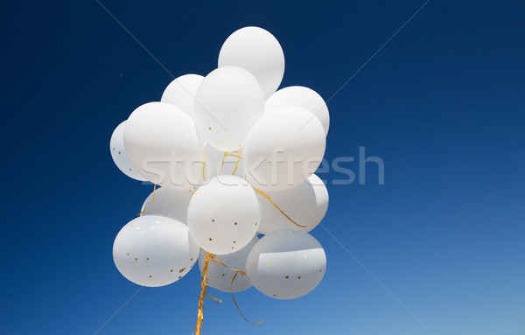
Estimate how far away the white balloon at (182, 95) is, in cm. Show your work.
Opposite edges: (200, 75), (189, 115)
Actual size ≈ 21.6 cm
Apparent size = sqrt((200 - 189)^2 + (115 - 75)^2) = 41 px
Focal length ≈ 340 px
Distance = focal length * actual size / apparent size = 340 * 21.6 / 41 = 179.1 cm
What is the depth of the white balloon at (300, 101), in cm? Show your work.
Opposite edges: (266, 100), (329, 125)
Actual size ≈ 34.7 cm
Apparent size = sqrt((329 - 266)^2 + (125 - 100)^2) = 68 px
Distance = focal length * actual size / apparent size = 340 * 34.7 / 68 = 173.5 cm
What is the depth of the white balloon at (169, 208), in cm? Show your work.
Opposite edges: (142, 205), (186, 214)
Actual size ≈ 22.5 cm
Apparent size = sqrt((186 - 142)^2 + (214 - 205)^2) = 45 px
Distance = focal length * actual size / apparent size = 340 * 22.5 / 45 = 170.0 cm
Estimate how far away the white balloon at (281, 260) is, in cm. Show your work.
Opposite edges: (245, 265), (326, 265)
Actual size ≈ 35.2 cm
Apparent size = 326 - 245 = 81 px
Distance = focal length * actual size / apparent size = 340 * 35.2 / 81 = 147.8 cm
